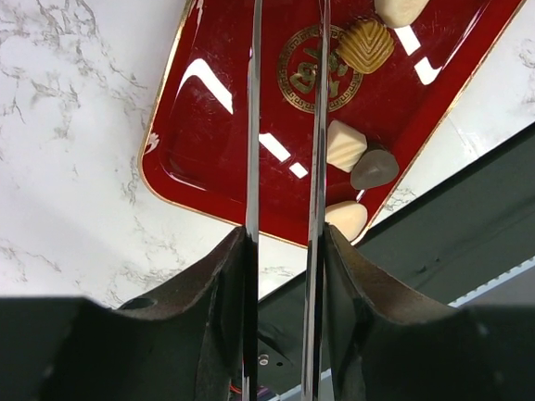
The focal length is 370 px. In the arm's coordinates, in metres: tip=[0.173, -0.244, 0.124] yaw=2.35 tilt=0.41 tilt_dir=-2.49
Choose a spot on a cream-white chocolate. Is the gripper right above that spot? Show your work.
Cream-white chocolate: at (348, 144)
Spot straight below the gripper: (276, 139)
Error right in the picture ≈ 0.047 m
Error up in the picture ≈ 0.000 m
Picture right, in the arm's axes = (cos(yaw), sin(yaw)) = (cos(2.35), sin(2.35)) = (-0.703, 0.711)
Picture up, in the arm's axes = (-sin(yaw), cos(yaw)) = (-0.711, -0.703)
Move = error right · picture right + error up · picture up = 0.047 · (-0.703, 0.711) + 0.000 · (-0.711, -0.703) = (-0.033, 0.033) m
Goal = tip + move = (0.173, -0.244) + (-0.033, 0.033) = (0.140, -0.211) m
Distance to move = √((-0.033)² + 0.033²) = 0.047 m
Lined up (within 0.02 m)? 0.047 ≥ 0.02, so no
